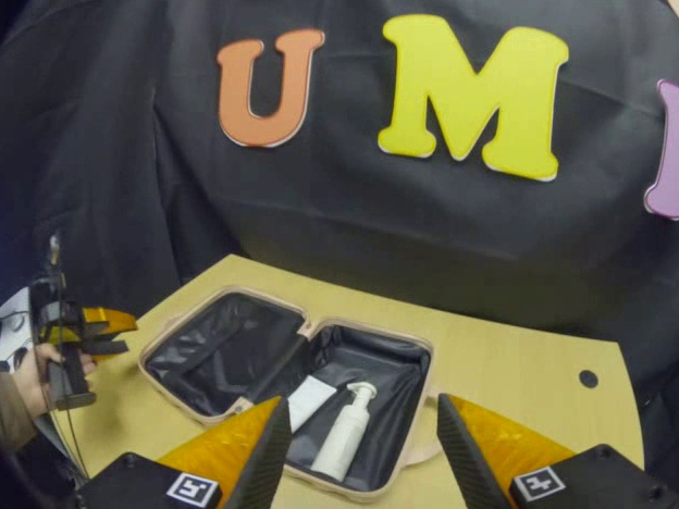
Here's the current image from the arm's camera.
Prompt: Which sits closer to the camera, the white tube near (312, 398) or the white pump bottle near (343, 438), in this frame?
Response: The white pump bottle is nearer.

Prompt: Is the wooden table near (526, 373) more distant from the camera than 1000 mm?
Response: No

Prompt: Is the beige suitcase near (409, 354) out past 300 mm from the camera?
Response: Yes

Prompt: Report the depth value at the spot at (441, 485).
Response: Its depth is about 388 mm.

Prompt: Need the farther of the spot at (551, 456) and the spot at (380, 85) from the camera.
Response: It's the spot at (380, 85).

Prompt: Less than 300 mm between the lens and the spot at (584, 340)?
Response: No

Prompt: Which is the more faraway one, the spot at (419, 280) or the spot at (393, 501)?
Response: I'd go with the spot at (419, 280).

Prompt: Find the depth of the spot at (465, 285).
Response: It's 760 mm away.

